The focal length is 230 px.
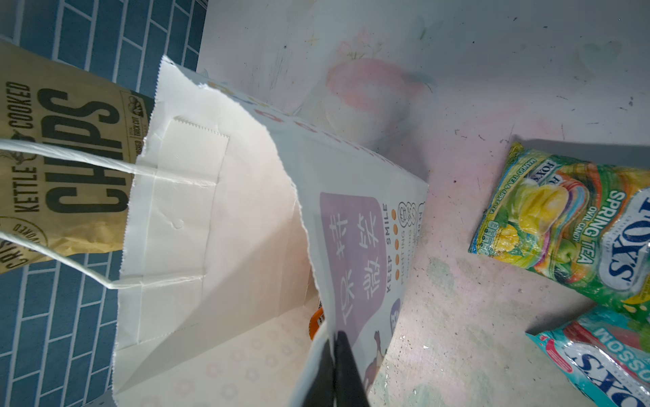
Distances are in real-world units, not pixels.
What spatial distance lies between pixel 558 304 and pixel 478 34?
1.074 feet

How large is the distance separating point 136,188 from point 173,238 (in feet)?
0.14

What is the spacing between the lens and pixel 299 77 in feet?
1.40

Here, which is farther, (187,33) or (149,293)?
(187,33)

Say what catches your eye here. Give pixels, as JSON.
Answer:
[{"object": "string handle", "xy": [70, 155]}]

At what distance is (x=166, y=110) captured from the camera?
0.461 ft

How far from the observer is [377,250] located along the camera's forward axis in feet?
0.39

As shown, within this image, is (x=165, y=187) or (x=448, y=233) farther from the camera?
(x=448, y=233)

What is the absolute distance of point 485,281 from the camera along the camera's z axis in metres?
0.29

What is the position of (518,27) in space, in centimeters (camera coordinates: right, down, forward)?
(23.4, -21.7, 28.5)

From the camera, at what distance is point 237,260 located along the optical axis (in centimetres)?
22.1

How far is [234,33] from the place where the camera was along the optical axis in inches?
20.10

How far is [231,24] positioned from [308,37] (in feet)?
0.75

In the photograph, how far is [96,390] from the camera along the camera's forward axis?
1.936ft

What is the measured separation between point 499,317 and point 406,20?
40.8 centimetres

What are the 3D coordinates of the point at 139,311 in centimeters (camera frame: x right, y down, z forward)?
(-14.1, 6.7, 16.7)

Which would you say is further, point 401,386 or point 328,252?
point 401,386

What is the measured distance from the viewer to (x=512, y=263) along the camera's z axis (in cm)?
25.8
